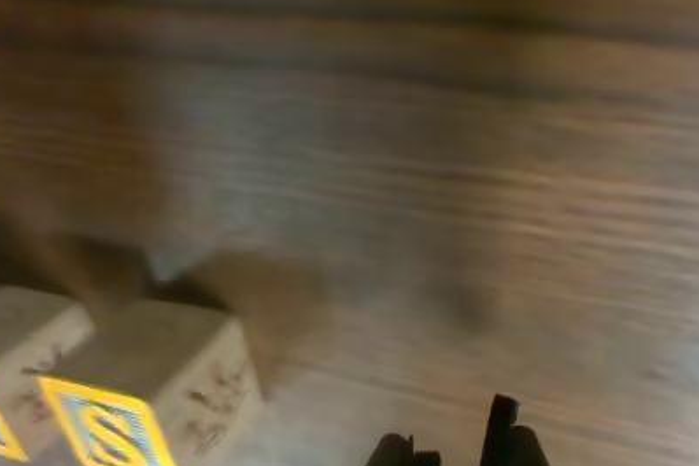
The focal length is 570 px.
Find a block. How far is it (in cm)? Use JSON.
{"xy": [151, 393], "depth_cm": 11.6}
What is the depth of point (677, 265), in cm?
9.5
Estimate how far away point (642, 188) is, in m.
0.091
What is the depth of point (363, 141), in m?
0.103
